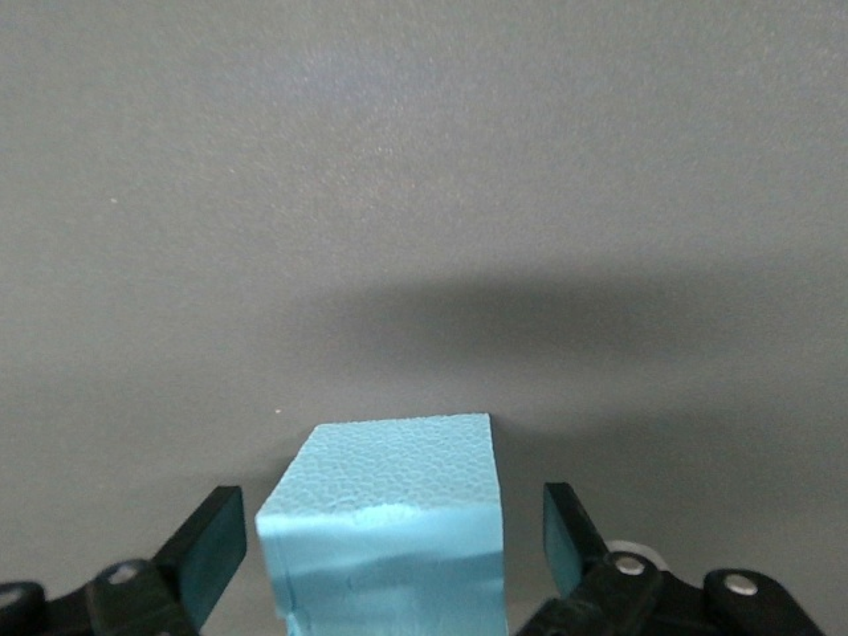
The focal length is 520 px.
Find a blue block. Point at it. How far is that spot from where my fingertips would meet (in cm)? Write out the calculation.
Where the fingertips would meet: pixel (395, 517), depth ≈ 16.4 cm
Blue block: pixel (380, 526), depth ≈ 11.3 cm
Ahead = object depth - fingertip depth = 11.3 - 16.4 = -5.1 cm
Right of the fingertips ≈ 0.0 cm
Down from the fingertips ≈ -1.8 cm
Total distance = sqrt(ahead^2 + right^2 + down^2) = sqrt((-5.1)^2 + 0.0^2 + (-1.8)^2) = 5.4 cm
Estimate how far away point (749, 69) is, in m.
0.15
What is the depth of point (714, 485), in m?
0.17
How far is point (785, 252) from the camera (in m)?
0.16
